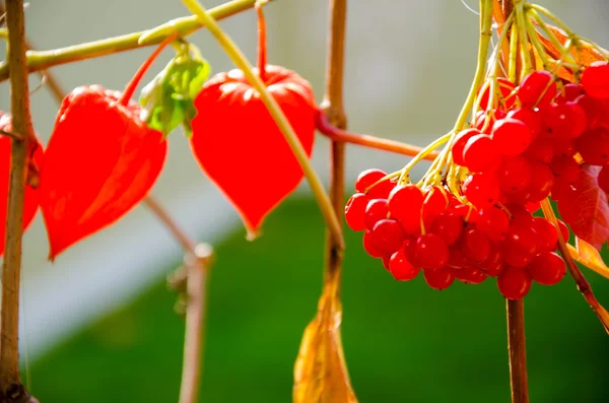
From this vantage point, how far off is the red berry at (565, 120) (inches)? 9.9 inches.
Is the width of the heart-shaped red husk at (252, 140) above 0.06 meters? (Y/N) N
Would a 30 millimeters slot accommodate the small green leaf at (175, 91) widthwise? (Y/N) Y
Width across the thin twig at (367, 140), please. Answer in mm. Probably around 4 millimeters.
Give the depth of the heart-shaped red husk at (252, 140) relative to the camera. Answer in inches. 12.8 inches, roughly.
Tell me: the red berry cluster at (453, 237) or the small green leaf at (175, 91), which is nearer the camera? The red berry cluster is closer.
